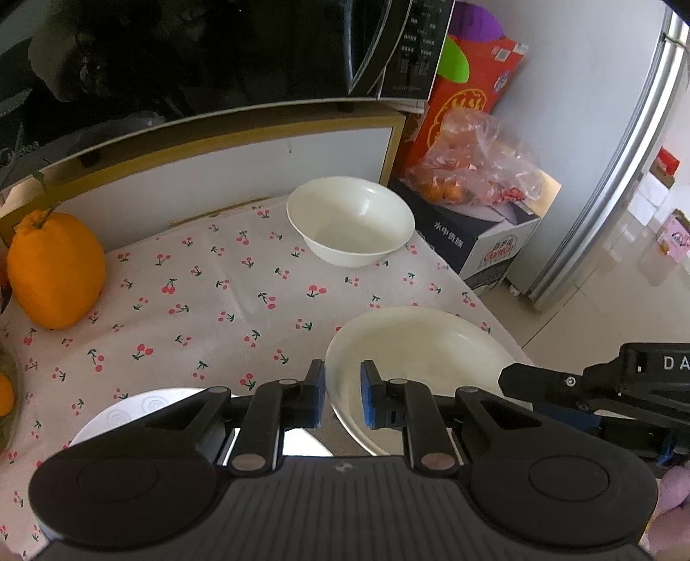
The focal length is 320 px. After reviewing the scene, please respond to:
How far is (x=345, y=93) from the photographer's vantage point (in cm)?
26.4

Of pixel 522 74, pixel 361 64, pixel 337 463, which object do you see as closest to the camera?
pixel 337 463

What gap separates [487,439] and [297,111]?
36.7 centimetres

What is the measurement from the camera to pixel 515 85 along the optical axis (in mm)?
521

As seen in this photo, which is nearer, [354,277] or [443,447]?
[443,447]

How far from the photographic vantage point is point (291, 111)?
0.324 m

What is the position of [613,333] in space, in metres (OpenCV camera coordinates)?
(0.891, 0.131, 0.763)

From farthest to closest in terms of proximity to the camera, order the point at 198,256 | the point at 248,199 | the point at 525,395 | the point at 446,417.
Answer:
the point at 248,199, the point at 198,256, the point at 525,395, the point at 446,417

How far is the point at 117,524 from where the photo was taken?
3.4 centimetres

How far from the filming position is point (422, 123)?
19.78 inches

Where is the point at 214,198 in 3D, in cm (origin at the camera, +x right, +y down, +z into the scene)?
(-13.7, -10.3, 31.8)

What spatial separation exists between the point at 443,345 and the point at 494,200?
1.463ft

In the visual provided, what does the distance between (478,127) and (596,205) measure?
0.303m

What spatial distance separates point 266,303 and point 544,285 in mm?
691

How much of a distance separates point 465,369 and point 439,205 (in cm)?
43.0

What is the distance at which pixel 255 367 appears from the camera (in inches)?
8.63

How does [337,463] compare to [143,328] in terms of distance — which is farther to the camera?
[143,328]

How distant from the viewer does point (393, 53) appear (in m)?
0.224

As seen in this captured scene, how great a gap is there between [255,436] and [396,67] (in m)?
0.334

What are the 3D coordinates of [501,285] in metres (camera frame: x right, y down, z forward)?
(0.428, -0.022, 0.785)

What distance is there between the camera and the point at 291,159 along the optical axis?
0.341 meters

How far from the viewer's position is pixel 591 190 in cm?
48.7

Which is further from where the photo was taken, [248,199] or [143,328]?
[248,199]
